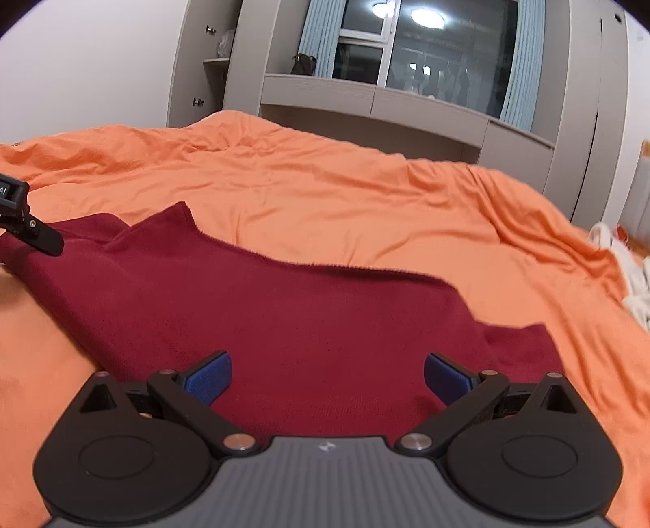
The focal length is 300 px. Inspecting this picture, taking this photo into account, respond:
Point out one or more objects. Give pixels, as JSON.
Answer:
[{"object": "window ledge", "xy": [365, 97]}, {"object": "garment", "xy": [284, 308]}]

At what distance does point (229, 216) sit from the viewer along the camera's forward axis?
47.9 cm

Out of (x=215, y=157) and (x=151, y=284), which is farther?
(x=215, y=157)

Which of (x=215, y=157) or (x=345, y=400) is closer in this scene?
(x=345, y=400)

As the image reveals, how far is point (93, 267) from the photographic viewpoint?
202mm

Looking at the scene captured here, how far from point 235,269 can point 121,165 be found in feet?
1.979

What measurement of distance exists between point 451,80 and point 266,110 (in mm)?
1568

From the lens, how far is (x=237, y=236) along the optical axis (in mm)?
440

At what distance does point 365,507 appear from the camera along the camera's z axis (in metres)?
0.039

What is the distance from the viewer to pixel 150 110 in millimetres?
1430

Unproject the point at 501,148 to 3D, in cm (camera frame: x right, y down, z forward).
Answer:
(102.7, -78.9, 145.3)

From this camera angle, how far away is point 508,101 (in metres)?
1.634

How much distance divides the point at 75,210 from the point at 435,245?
2.150 feet

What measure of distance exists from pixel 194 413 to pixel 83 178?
0.743 m

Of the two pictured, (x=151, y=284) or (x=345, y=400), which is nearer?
(x=345, y=400)

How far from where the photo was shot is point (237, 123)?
1101 millimetres

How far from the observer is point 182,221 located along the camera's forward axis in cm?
35.2

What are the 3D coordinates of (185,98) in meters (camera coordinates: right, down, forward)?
(-0.997, -1.267, 1.646)
